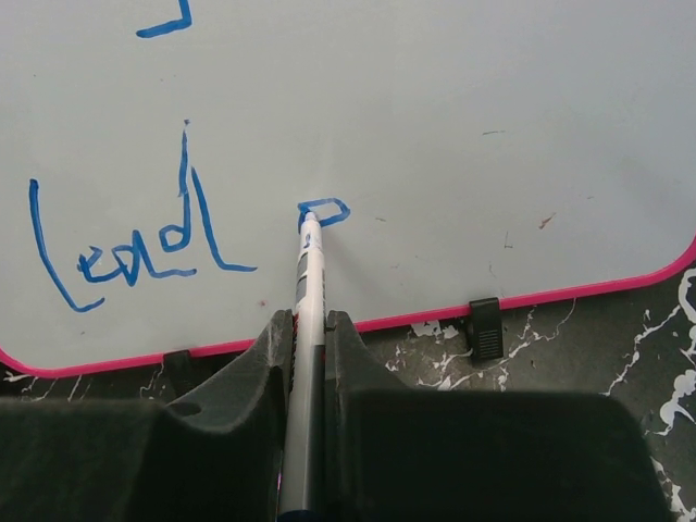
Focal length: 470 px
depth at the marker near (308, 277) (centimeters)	15.6
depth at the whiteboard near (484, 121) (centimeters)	17.2
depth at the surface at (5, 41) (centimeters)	15.7
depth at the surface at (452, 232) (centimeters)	19.9
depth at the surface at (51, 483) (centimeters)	3.0
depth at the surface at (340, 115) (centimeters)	17.1
